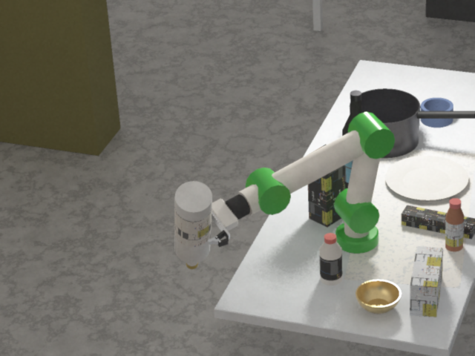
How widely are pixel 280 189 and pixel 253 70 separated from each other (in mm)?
2529

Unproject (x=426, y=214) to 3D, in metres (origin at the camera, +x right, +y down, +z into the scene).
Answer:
(0.492, 0.096, 3.898)

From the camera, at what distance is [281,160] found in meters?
5.56

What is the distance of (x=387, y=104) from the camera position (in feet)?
14.23

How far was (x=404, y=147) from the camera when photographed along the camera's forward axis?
420.6 centimetres

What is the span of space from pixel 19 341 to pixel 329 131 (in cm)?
121.9

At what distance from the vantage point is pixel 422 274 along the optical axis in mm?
3584

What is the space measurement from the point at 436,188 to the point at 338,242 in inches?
14.97

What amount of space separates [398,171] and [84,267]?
136.9 centimetres

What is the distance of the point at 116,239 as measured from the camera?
5184 millimetres

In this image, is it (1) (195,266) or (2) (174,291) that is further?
(2) (174,291)

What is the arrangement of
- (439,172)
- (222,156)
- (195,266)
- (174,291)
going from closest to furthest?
(195,266), (439,172), (174,291), (222,156)

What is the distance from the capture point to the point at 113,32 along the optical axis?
6531mm

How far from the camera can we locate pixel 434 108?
4398 millimetres

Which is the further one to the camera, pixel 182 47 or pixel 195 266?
pixel 182 47

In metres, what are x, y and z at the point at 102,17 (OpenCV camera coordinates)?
(-0.496, -0.592, 5.513)

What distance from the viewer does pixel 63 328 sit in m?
4.78
